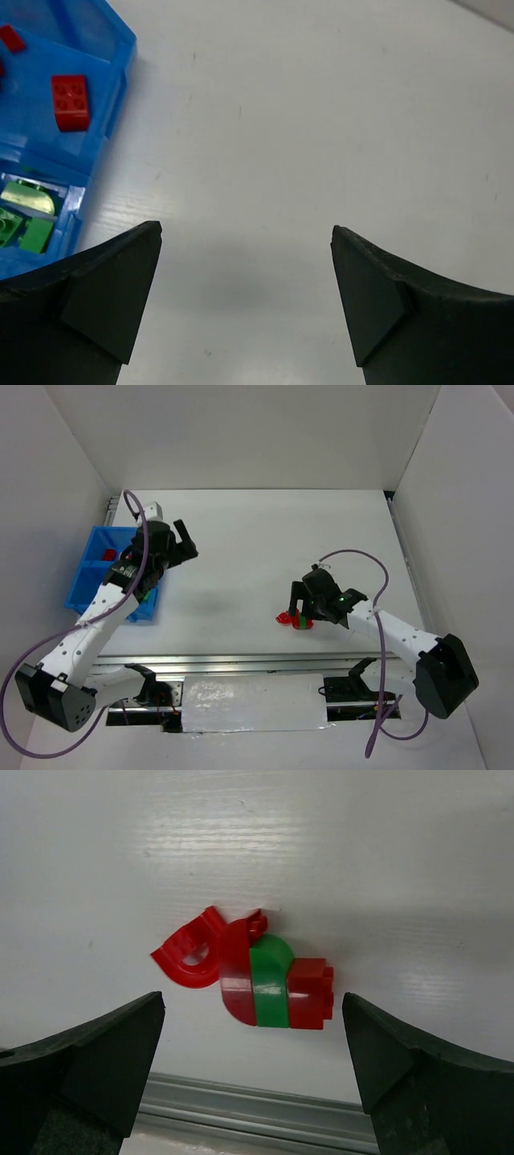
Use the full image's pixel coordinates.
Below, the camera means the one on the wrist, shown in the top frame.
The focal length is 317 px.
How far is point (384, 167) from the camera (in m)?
0.47
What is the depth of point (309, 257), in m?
0.41
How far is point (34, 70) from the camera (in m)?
0.34
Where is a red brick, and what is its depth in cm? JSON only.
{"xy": [71, 102], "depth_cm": 32.6}
